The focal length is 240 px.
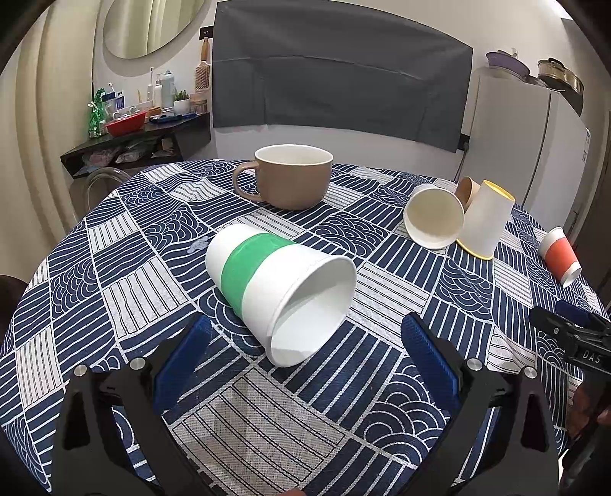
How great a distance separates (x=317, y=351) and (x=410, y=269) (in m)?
0.14

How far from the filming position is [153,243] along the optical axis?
0.22 metres

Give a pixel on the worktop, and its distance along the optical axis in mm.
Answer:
(114, 267), 187 mm

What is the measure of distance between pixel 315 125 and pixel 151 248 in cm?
87.5

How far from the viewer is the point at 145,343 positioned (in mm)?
134

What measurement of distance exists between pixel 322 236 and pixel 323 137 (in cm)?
80.8

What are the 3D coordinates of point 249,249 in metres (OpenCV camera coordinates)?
(-0.033, 0.000, 0.136)

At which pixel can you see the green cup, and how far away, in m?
[280,286], 0.108 m

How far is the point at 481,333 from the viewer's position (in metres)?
0.16

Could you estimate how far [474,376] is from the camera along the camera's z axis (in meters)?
0.06

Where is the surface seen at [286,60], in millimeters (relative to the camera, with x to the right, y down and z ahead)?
(-74, -751, 708)

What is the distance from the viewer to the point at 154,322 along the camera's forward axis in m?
0.15

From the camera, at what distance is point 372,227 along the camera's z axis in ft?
0.94

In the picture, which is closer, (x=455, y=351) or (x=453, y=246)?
(x=455, y=351)

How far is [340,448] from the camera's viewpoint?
0.10 meters

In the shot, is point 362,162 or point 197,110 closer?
point 197,110

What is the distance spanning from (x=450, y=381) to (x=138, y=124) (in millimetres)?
1011

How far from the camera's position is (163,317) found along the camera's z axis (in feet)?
0.51

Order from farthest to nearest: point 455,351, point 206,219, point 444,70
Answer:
point 444,70 → point 206,219 → point 455,351
